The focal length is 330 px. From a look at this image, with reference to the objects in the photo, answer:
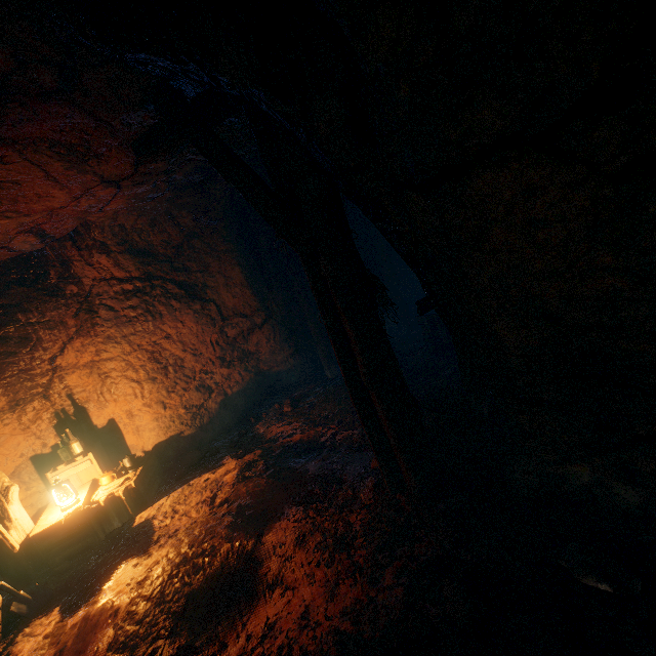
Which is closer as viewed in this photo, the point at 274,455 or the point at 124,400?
the point at 274,455

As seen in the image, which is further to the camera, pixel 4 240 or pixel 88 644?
pixel 4 240

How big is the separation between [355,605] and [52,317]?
6689 mm

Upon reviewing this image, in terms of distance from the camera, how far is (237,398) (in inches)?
294

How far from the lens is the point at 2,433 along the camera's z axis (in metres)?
5.55

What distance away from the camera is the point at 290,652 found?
239 centimetres

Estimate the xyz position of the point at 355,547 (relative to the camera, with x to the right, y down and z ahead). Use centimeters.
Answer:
(25, 205, 306)

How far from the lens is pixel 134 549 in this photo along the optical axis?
396 centimetres

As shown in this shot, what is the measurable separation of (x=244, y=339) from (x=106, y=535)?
13.7 ft

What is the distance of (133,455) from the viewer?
5.42 metres

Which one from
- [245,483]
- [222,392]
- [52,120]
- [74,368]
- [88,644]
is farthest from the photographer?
[222,392]

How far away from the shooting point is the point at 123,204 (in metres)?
5.04

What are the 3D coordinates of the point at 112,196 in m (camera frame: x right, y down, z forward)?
(-2.98, -1.82, 4.53)

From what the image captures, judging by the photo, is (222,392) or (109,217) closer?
(109,217)

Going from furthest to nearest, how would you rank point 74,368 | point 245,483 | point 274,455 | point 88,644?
point 74,368
point 274,455
point 245,483
point 88,644

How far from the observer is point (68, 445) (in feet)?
18.2

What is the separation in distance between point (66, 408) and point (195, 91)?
598cm

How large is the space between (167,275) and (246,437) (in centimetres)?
360

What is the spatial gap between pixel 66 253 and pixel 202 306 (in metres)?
2.42

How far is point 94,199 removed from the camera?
447cm

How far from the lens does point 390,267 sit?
28.6 ft

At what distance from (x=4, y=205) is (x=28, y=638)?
4.70 metres

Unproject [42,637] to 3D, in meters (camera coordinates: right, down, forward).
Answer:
(-2.87, 3.11, 3.30)
